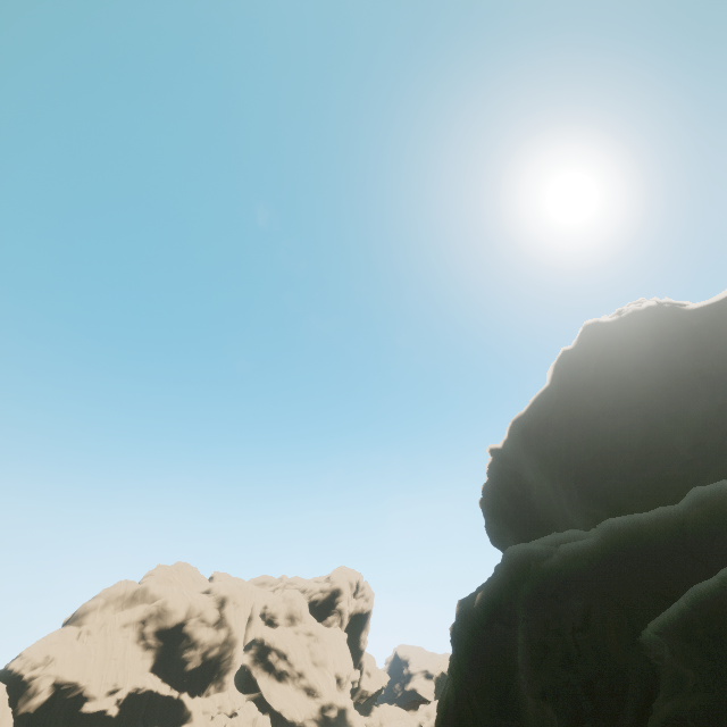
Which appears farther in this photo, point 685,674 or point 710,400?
point 710,400

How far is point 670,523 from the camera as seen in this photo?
68.2 ft

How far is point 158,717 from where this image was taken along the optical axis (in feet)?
198

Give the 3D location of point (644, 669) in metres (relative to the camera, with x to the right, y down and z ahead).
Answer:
(13.35, 14.54, 17.27)

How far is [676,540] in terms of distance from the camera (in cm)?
2048

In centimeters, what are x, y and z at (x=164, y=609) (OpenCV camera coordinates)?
(-4055, 5002, 7394)

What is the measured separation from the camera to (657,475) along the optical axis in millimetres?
31875

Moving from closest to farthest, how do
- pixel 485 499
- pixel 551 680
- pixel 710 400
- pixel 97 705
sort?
pixel 551 680, pixel 710 400, pixel 485 499, pixel 97 705

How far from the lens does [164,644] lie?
69.9 meters

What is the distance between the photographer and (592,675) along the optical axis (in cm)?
1775

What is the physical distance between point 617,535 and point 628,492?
14404 mm

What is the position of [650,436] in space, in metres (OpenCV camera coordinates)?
(26.14, 6.68, 33.12)

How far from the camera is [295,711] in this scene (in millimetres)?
75938

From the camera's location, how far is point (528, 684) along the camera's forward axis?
19453 mm

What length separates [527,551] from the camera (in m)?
24.0

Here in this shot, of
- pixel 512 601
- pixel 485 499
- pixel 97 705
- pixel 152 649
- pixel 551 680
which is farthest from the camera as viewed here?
pixel 152 649

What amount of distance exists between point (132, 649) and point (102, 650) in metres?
4.97

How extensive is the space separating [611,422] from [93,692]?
84.7 metres

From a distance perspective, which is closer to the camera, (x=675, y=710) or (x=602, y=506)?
(x=675, y=710)

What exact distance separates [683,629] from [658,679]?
5.10 m

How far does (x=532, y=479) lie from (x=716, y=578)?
33136 mm

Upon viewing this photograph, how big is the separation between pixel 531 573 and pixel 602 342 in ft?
91.4

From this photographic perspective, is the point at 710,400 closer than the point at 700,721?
No
